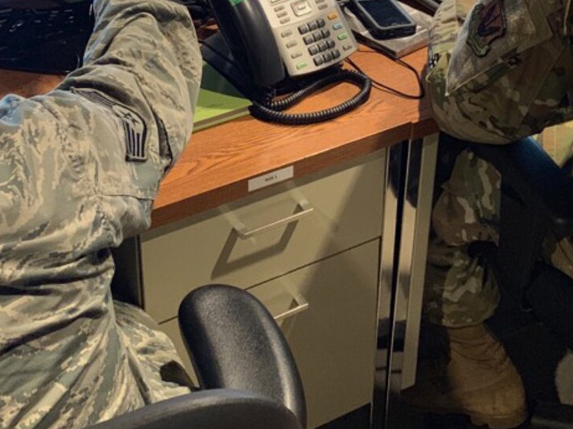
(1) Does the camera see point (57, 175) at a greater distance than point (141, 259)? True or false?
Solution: false
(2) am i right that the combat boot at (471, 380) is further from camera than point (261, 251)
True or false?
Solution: true
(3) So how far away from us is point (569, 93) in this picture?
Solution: 1.98 m
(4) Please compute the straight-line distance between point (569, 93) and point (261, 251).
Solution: 0.48 m
